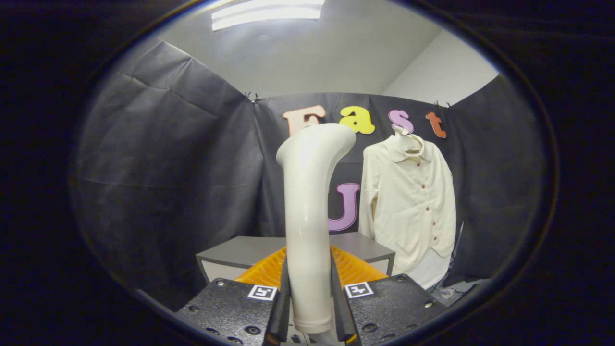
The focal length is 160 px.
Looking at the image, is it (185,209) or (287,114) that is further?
(287,114)

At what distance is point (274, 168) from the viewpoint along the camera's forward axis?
86.0cm

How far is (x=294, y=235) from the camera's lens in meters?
0.115

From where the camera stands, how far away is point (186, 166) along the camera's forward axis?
43.0 centimetres

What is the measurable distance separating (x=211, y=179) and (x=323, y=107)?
0.836m

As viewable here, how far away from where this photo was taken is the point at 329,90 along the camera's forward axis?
2.268 metres

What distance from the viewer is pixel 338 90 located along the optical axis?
2281mm

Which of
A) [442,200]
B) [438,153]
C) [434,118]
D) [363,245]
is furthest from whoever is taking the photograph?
[434,118]

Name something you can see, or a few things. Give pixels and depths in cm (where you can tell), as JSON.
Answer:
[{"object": "cream button-up shirt", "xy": [410, 201], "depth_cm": 47.0}, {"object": "creased black cloth wall", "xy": [163, 168]}, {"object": "grey desk", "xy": [240, 253], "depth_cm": 36.7}, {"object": "light panel", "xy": [266, 12]}]

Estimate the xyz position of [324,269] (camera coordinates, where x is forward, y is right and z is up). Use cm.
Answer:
(9.7, 1.0, -7.6)

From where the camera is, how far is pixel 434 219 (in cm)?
44.4

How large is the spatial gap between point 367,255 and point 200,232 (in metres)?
0.555

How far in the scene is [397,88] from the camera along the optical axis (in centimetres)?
192.1

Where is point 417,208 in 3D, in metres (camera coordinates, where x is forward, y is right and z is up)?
(0.461, 0.382, -0.121)

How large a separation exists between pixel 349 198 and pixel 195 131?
815mm

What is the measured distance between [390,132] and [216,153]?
1.010 metres

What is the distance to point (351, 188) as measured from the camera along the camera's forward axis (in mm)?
824

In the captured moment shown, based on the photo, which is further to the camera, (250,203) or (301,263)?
(250,203)
